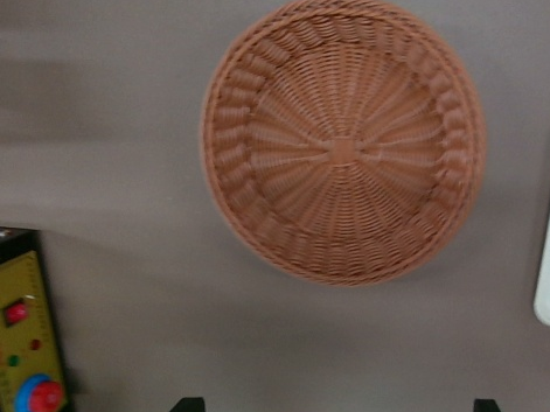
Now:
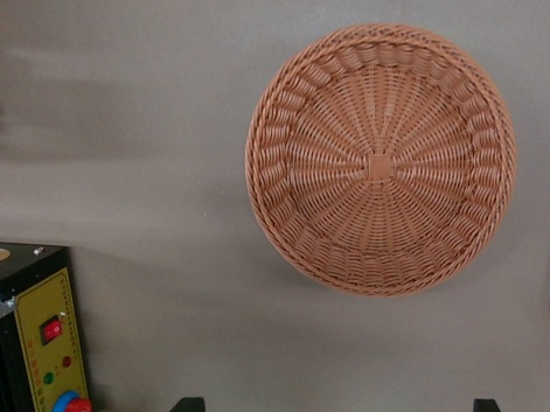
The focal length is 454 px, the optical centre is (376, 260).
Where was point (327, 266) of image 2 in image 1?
[290, 253]
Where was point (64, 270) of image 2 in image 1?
[32, 253]
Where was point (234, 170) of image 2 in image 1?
[196, 153]
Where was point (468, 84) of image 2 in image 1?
[432, 59]
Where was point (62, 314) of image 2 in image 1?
[29, 297]
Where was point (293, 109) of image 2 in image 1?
[251, 88]
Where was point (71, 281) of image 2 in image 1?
[41, 265]
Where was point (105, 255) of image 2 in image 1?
[73, 238]
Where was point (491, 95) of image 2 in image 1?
[456, 71]
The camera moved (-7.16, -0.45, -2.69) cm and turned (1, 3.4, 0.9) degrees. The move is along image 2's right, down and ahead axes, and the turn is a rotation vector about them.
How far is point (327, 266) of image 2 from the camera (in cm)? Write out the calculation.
Same point in image 1: (290, 253)
Lens distortion: small
With the camera's turn undone = (290, 253) rotated by (-1, -3.4, -0.9) degrees = (262, 262)
Disparity in x = 262 - 327 = -65 px
Pixels from centre = 262 - 376 = -114 px
Depth = (focal length * move right - pixels from centre * move ahead) / disparity = (454 * (-7.16) - (-114) * (-2.69)) / (-65) = (-3250.64 - 306.66) / (-65) = -3557.3 / (-65) = 54.7 cm
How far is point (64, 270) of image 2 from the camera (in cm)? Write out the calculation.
Same point in image 1: (32, 253)
Lens distortion: small
With the camera's turn undone = (32, 253) rotated by (-1, -3.4, -0.9) degrees = (-12, 267)
Disparity in x = -12 - 64 = -76 px
Pixels from centre = -12 - 376 = -388 px
Depth = (focal length * move right - pixels from centre * move ahead) / disparity = (454 * (-7.16) - (-388) * (-2.69)) / (-76) = (-3250.64 - 1043.72) / (-76) = -4294.36 / (-76) = 56.5 cm
